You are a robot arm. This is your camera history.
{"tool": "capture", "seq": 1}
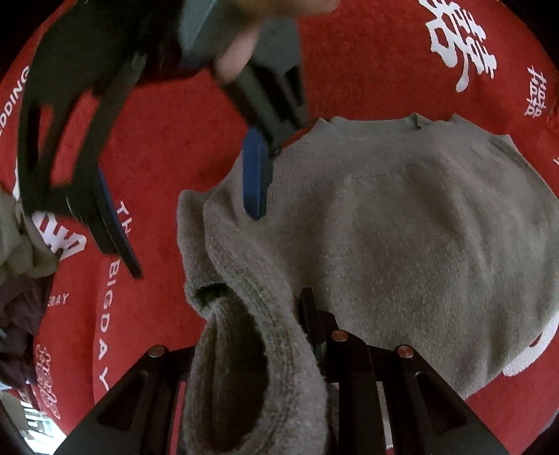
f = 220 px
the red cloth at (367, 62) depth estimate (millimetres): 174
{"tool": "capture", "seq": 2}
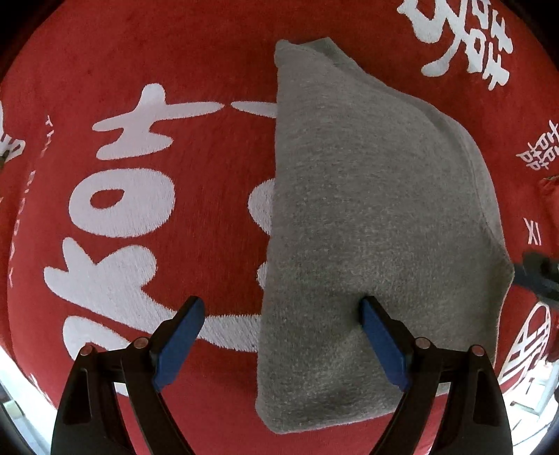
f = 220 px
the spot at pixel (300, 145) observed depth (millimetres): 130
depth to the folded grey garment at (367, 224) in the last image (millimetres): 121
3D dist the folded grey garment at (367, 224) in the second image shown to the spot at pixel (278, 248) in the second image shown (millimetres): 55
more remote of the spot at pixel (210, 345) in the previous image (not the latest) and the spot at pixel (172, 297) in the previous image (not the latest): spot at pixel (172, 297) in the previous image (not the latest)
